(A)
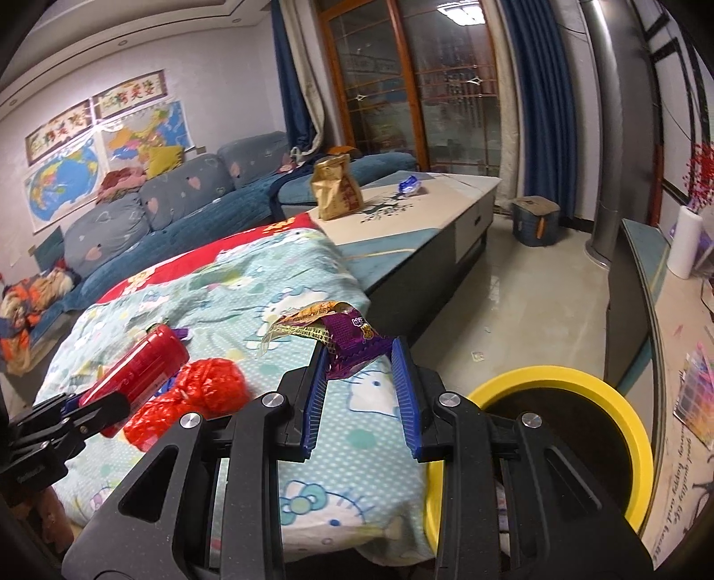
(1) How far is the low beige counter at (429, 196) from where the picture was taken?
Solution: 115.0 centimeters
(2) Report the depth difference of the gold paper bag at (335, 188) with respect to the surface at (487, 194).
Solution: -18.7 centimeters
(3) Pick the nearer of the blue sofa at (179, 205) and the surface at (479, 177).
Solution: The surface at (479, 177)
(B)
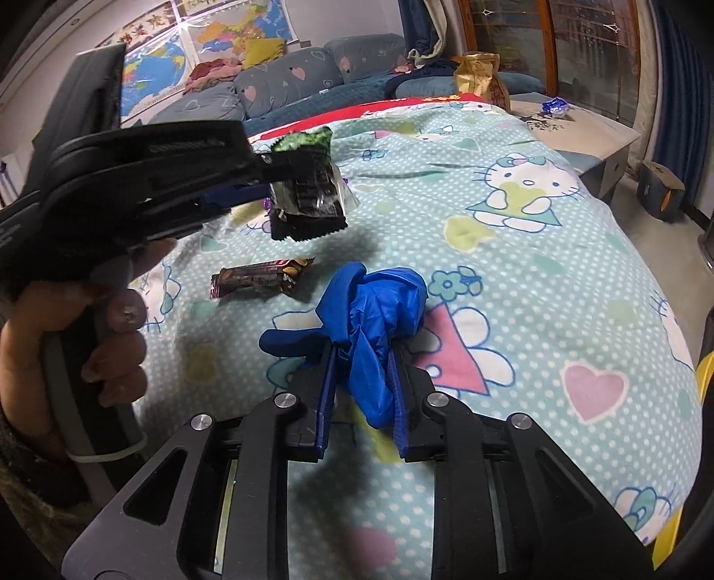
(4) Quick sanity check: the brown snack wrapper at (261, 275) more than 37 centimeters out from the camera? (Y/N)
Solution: N
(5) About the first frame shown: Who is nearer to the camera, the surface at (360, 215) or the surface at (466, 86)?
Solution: The surface at (360, 215)
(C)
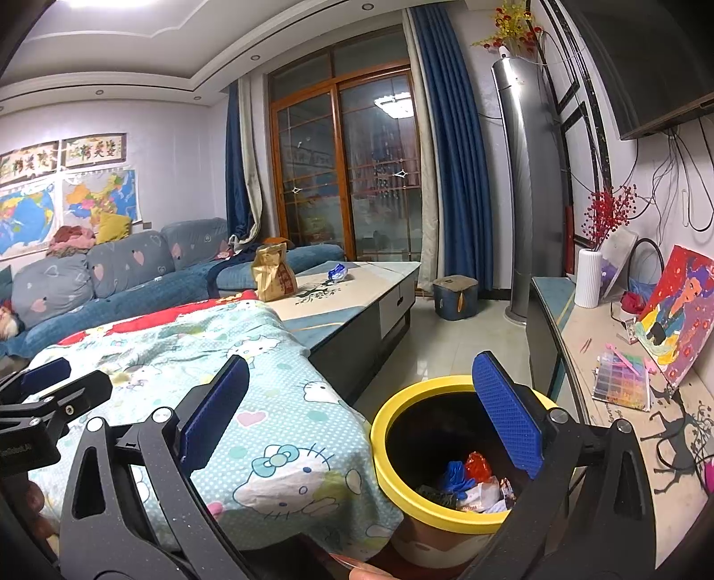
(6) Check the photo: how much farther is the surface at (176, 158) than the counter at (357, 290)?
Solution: 141.3 centimeters
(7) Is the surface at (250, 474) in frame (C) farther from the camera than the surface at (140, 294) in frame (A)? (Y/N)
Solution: N
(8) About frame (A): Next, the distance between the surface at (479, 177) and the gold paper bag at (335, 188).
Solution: 84.0 centimeters
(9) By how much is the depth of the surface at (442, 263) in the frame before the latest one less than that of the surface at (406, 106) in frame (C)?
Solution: 195.1 centimeters
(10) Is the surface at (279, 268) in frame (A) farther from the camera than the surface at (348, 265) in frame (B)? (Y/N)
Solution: Y
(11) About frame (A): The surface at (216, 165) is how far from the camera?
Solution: 238.0 centimeters
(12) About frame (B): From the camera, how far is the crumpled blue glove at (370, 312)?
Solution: 10.9 centimeters
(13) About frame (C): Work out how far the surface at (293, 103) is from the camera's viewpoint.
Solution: 248.5 centimeters
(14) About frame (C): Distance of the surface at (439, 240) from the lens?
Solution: 201.1 centimeters
